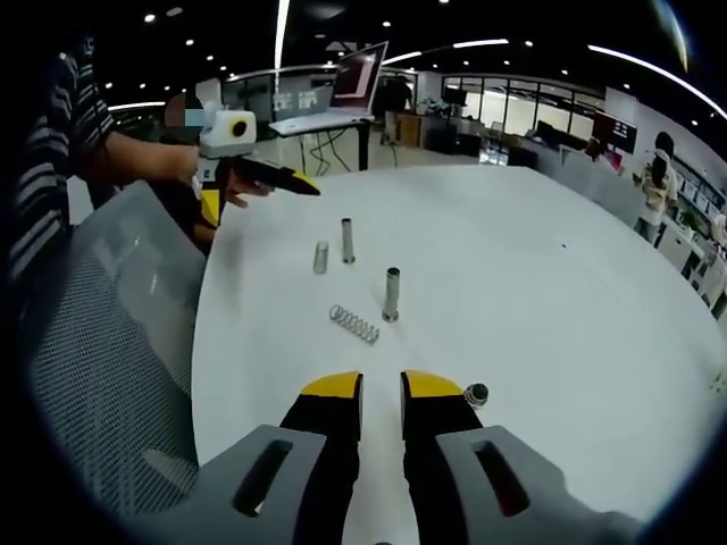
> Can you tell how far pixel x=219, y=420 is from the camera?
around 13.7 cm
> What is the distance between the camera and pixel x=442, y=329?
around 22.1 cm
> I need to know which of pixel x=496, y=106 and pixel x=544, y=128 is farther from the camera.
pixel x=496, y=106
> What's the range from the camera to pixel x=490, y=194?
around 53.3 cm
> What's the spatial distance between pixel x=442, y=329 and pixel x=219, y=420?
around 21.9 cm
